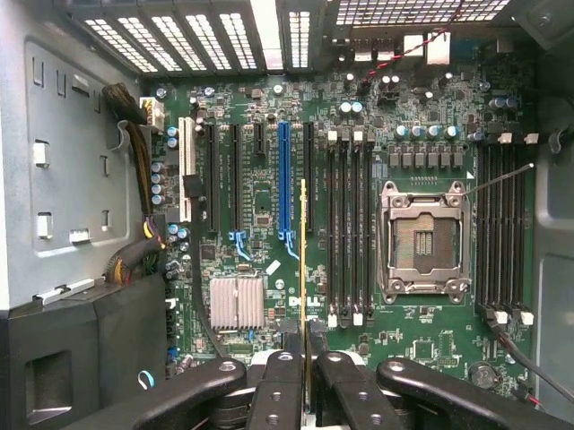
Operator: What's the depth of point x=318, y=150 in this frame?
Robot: 297 mm
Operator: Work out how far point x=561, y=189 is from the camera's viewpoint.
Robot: 269 mm
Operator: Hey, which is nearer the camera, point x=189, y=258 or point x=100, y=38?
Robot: point x=100, y=38
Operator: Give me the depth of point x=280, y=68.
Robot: 285 mm
